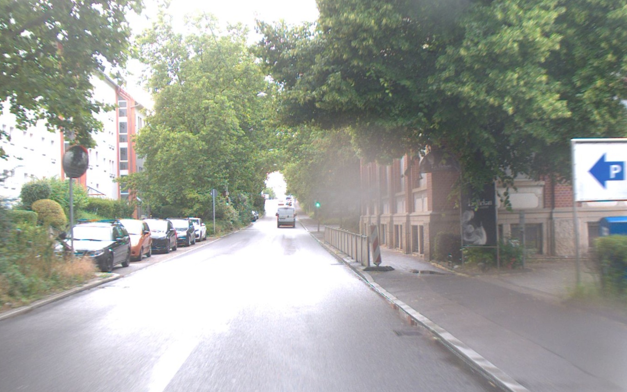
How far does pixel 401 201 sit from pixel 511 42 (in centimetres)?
1649

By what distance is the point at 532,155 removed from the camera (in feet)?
68.8

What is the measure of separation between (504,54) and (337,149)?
116 feet

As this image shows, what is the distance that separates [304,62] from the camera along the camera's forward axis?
19.3 meters

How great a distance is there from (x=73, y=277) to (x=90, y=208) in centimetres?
3701

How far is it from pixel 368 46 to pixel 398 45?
0.67 m

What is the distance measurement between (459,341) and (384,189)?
27.4 meters

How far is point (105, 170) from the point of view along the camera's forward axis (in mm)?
71229

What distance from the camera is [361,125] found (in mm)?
20978

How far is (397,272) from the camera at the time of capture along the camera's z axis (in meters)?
20.1

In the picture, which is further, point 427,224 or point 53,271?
point 427,224

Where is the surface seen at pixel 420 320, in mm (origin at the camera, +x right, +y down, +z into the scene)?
(1668, 1853, 11564)

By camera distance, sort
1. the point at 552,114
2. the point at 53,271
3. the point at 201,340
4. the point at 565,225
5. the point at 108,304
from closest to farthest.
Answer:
the point at 201,340, the point at 108,304, the point at 552,114, the point at 53,271, the point at 565,225

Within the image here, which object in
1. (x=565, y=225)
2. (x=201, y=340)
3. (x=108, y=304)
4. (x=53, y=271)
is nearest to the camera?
(x=201, y=340)

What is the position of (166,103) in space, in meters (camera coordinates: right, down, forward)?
(-11.09, -6.63, 56.15)

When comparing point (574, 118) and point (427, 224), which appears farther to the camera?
point (427, 224)

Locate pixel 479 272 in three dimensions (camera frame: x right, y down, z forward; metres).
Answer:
(4.05, 1.78, 18.12)

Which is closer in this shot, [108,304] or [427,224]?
[108,304]

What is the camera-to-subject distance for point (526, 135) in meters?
19.1

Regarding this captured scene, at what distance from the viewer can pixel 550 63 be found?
1745 cm

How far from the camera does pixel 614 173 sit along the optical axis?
12.4 m

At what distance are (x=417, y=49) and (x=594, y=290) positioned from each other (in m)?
7.94

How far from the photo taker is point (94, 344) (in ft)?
30.8
